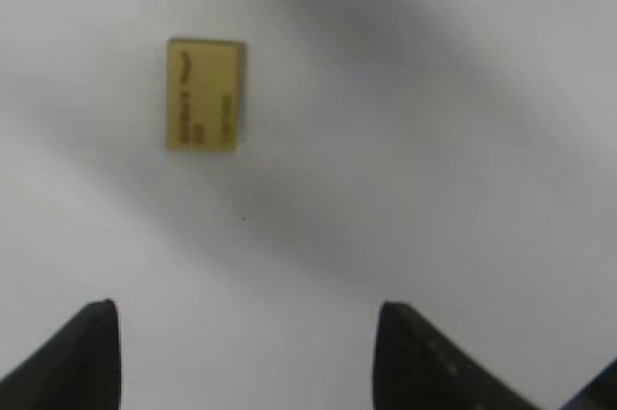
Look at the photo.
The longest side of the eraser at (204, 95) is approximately 0.032 meters.
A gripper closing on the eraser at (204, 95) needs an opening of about 0.022 meters.
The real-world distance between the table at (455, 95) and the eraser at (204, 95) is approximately 0.078 meters.
